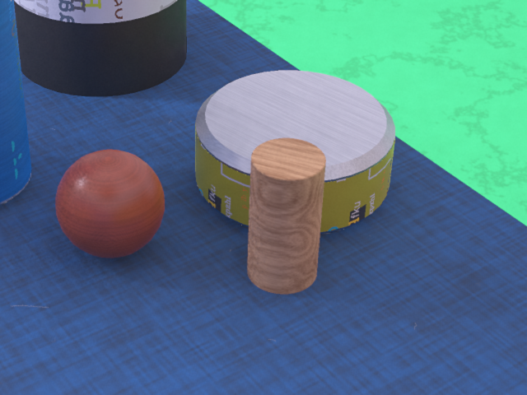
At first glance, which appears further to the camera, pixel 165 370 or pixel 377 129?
pixel 377 129

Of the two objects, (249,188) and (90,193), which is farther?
(249,188)

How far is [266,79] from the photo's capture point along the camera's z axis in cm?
50.1

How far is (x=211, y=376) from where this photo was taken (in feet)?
1.317

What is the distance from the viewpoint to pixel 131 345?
1.354 ft

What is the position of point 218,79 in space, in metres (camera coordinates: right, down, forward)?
(-0.023, -0.060, 0.569)

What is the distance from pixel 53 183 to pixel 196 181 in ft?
0.206

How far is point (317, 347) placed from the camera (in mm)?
415

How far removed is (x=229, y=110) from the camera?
479mm

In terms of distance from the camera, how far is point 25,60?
0.557 metres

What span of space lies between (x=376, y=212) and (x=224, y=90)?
0.085m

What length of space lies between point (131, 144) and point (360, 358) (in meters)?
0.166

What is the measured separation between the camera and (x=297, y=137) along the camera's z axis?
18.29 inches

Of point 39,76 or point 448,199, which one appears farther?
point 39,76

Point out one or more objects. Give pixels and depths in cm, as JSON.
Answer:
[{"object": "ball", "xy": [109, 203], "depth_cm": 42.5}]

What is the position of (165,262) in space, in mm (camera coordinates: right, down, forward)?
(-39, 26, 452)

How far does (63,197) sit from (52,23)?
130 millimetres

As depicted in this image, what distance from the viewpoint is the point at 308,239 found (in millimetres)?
425
